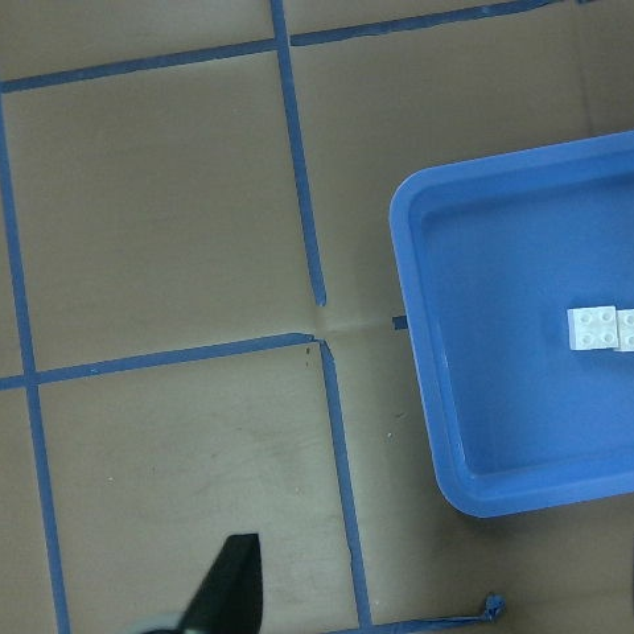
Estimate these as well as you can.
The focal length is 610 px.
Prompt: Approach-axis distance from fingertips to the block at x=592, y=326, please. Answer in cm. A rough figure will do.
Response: 31 cm

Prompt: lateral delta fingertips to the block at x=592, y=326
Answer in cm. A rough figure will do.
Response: right by 13 cm

